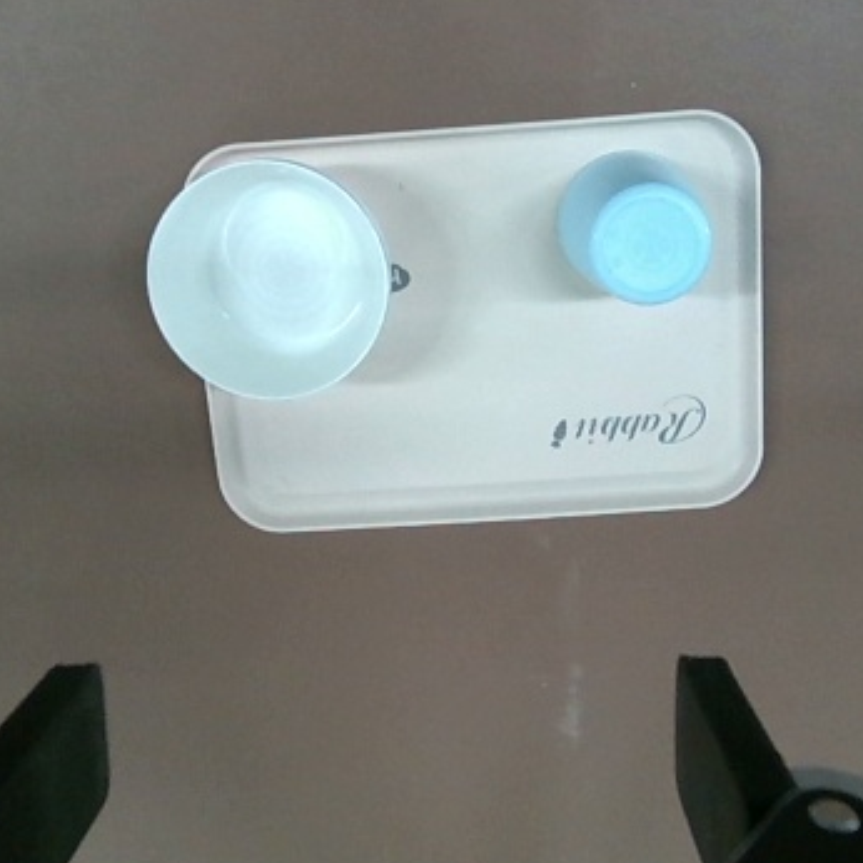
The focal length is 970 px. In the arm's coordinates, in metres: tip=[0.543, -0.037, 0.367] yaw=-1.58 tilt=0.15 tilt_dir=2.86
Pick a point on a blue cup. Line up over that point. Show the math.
Blue cup: pixel (634, 225)
Going straight down, the gripper lands at: (465, 269)
Error right in the picture: about 0.079 m
Error up in the picture: about 0.036 m
Picture right, in the arm's axes = (cos(yaw), sin(yaw)) = (cos(-1.58), sin(-1.58)) = (-0.009, -1.000)
Picture up, in the arm's axes = (-sin(yaw), cos(yaw)) = (1.000, -0.009)
Move = error right * picture right + error up * picture up = 0.079 * (-0.009, -1.000) + 0.036 * (1.000, -0.009) = (0.035, -0.079) m
Target = tip + move = (0.543, -0.037) + (0.035, -0.079) = (0.578, -0.116) m
Distance to move = sqrt(0.035^2 + (-0.079)^2) = 0.086 m
Already lined up (within 0.02 m)? 0.086 >= 0.02, so no
